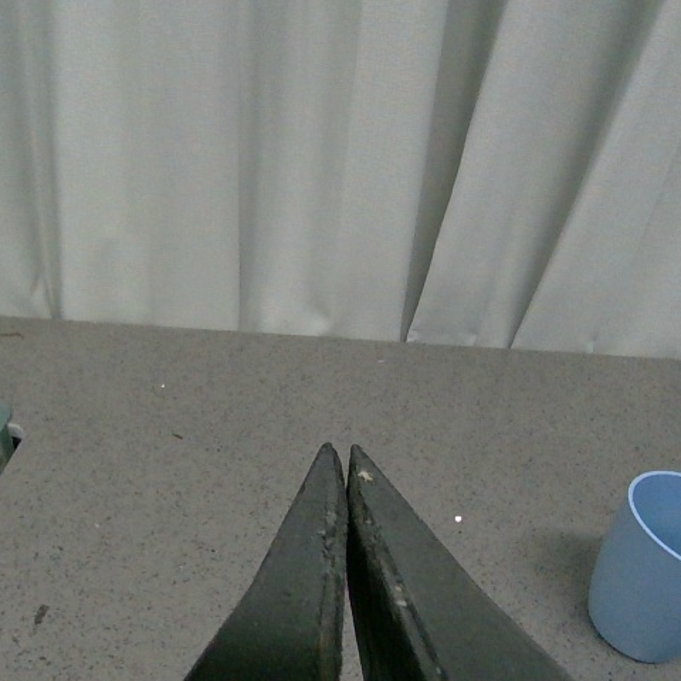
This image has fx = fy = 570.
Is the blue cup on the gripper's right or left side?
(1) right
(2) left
(1) right
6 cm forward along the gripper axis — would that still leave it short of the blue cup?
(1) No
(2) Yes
(2) Yes
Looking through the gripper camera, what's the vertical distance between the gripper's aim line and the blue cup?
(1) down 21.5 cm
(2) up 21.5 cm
(1) down 21.5 cm
